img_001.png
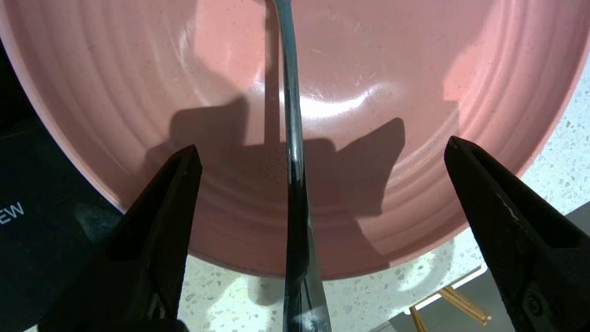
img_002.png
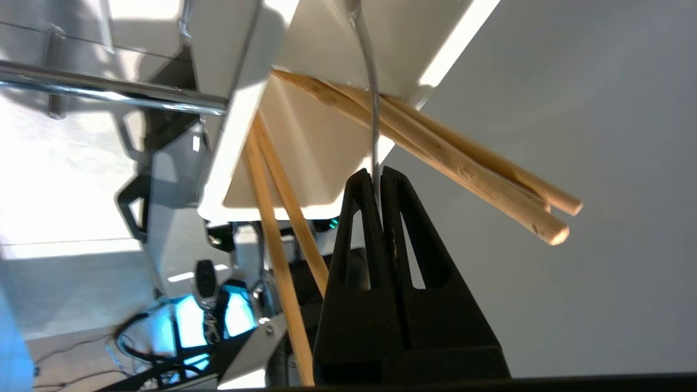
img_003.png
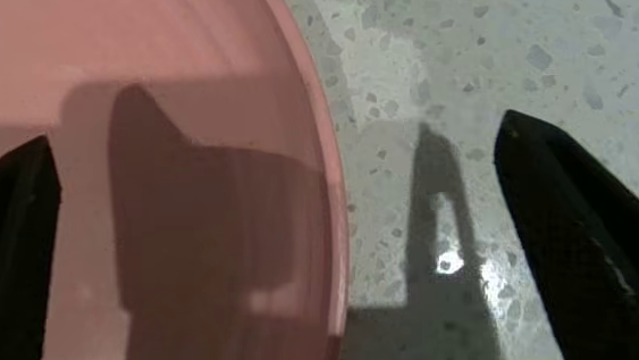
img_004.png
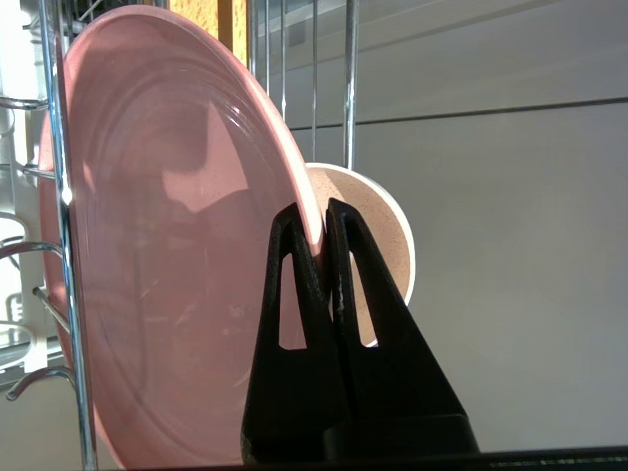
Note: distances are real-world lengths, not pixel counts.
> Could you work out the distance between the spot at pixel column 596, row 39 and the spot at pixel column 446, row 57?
approx 10.5 cm
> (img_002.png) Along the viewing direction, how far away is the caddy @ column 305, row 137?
21.9 cm from the camera.
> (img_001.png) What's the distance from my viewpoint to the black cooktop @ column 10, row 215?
It's about 11.8 cm away.
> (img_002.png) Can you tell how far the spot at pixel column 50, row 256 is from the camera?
98.4 cm from the camera.
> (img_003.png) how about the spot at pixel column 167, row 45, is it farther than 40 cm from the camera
No
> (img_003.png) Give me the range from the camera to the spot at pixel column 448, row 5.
Looks like 17.2 cm.
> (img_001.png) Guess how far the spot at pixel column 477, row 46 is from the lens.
It's 14.2 cm away.
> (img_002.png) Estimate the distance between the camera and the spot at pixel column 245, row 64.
Somewhere near 11.9 cm.
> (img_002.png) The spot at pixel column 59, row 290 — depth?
Somewhere near 111.5 cm.
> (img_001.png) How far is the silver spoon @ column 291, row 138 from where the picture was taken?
12.4 cm from the camera.
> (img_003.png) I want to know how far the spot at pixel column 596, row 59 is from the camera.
Maybe 17.1 cm.
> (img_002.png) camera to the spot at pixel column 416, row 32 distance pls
Its depth is about 14.0 cm.
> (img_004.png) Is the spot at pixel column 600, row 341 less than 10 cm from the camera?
No
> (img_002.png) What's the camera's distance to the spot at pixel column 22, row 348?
About 124.1 cm.
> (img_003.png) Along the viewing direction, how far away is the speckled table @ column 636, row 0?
About 17.3 cm.
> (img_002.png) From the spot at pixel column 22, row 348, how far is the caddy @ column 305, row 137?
160.4 cm or so.
